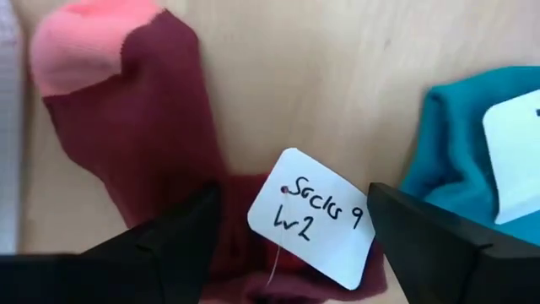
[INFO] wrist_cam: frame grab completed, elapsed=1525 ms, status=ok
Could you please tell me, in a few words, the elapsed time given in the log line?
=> 1525 ms
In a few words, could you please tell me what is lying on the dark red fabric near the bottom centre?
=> A white handwritten tag
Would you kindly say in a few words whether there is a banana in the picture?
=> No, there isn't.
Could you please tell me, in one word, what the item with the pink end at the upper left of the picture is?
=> Sock
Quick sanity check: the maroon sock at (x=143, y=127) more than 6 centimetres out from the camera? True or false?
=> True.
